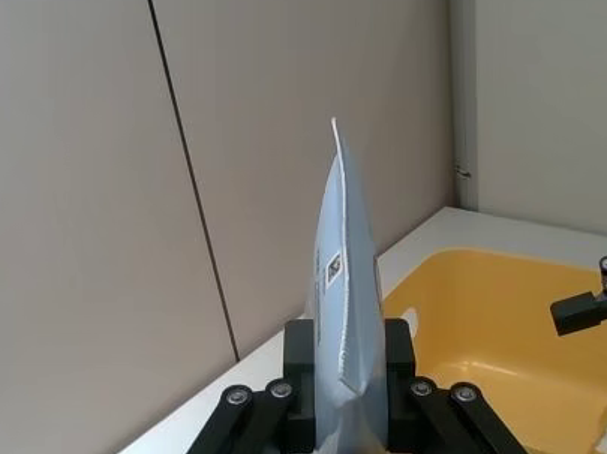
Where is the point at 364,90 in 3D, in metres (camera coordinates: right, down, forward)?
(0.070, -0.153, 0.675)

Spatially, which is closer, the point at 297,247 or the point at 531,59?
the point at 297,247

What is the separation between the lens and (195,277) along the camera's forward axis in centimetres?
52.6

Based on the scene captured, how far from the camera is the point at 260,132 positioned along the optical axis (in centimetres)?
55.2

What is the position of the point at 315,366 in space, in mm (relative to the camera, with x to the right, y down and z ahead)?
(3, 36, 152)

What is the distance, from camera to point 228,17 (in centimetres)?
49.7

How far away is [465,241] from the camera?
30.83 inches

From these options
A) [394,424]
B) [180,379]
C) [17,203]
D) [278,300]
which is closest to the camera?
[394,424]

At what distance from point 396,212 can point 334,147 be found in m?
0.186

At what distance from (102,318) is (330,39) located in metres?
0.351

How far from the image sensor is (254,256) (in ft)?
1.918

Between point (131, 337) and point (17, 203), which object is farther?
point (131, 337)

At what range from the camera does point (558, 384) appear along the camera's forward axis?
0.496 m

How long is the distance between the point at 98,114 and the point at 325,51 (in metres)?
0.268

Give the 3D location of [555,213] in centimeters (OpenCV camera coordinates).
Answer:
(34.5, -1.8, 79.7)

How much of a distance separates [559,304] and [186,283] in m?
0.351

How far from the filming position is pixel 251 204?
56.4cm

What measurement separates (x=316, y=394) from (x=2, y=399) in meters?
0.340

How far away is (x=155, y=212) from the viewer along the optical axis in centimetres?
47.5

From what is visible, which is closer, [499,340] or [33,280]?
[33,280]

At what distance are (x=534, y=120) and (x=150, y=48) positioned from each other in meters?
0.526

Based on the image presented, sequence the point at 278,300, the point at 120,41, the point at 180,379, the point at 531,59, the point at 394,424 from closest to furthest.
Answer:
the point at 394,424 → the point at 120,41 → the point at 180,379 → the point at 278,300 → the point at 531,59

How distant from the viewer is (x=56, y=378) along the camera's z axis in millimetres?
434
